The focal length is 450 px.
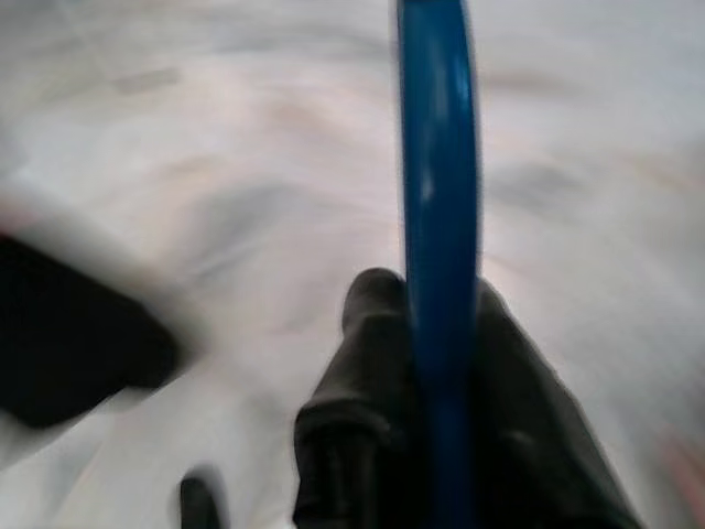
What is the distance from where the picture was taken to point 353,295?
8.5cm

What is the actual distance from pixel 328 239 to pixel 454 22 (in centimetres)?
66.3

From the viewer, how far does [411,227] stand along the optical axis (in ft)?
0.20

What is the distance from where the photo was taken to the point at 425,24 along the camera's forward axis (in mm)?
62

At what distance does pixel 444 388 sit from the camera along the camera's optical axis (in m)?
0.06

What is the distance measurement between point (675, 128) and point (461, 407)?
0.87 metres

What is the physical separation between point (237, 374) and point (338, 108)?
0.48 m

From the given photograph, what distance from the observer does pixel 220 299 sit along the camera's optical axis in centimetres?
73.2

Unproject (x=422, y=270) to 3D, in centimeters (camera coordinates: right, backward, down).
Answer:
(0.9, -6.0, 0.2)

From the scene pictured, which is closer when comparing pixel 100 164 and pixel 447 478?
pixel 447 478

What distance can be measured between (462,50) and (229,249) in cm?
72.2

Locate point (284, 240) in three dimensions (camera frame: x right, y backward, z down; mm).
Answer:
(-114, -735, -26)

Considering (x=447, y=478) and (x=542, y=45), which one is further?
(x=542, y=45)

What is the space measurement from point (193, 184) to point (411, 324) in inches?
31.35

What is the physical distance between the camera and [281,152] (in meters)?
0.78

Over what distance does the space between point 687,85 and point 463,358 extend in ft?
2.94

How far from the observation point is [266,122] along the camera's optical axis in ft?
2.62

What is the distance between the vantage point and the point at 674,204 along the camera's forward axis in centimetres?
71.9

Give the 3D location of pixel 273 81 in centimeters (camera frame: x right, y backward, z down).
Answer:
(-14.9, -82.2, -32.7)

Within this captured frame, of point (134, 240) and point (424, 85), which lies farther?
point (134, 240)

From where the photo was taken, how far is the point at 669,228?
2.355ft
